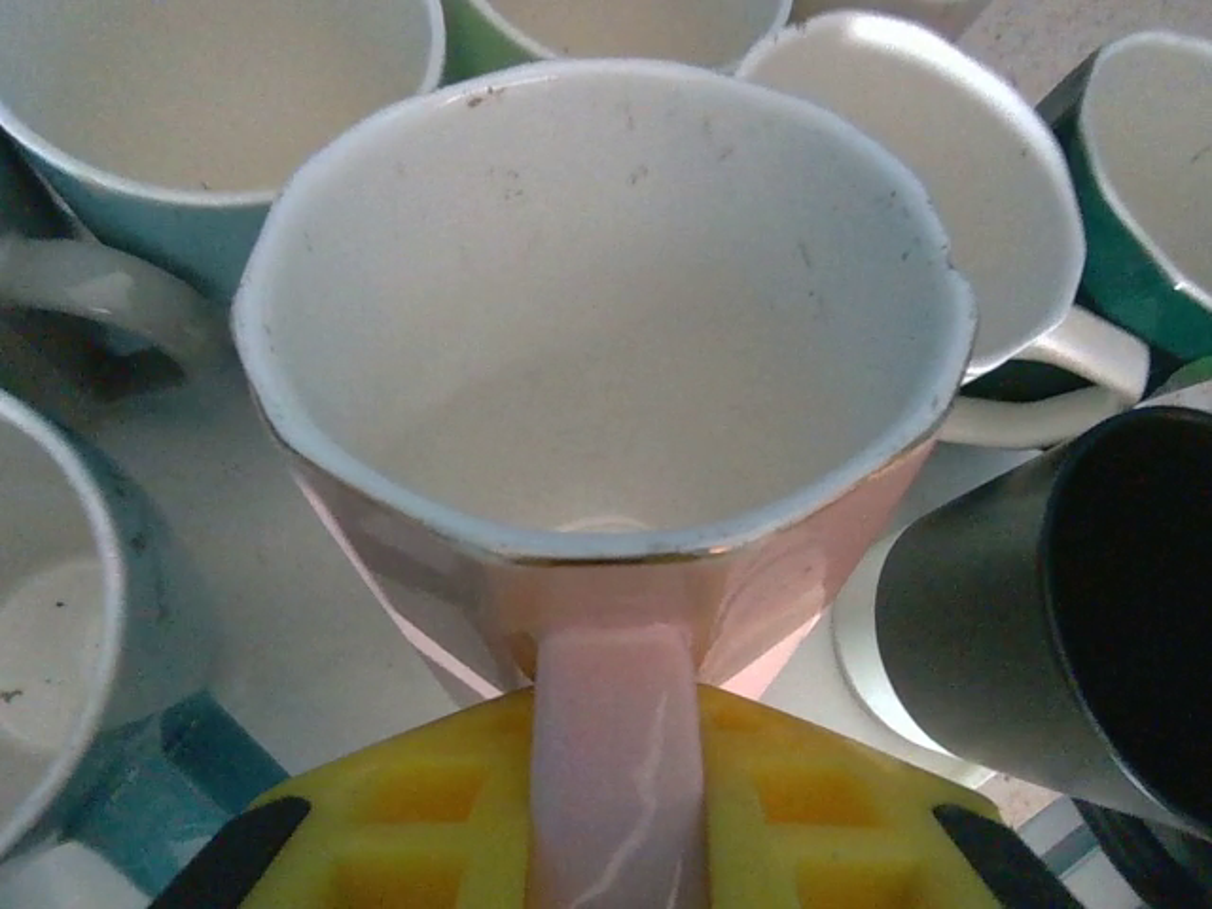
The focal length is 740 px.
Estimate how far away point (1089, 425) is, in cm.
17.8
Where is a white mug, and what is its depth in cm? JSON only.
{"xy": [987, 160], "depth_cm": 16.1}
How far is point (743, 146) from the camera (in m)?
0.11
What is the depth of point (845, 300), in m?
0.10
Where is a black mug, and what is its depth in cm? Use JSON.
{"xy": [1046, 605], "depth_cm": 13.8}
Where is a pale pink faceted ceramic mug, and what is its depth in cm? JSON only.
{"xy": [603, 336], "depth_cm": 13.3}
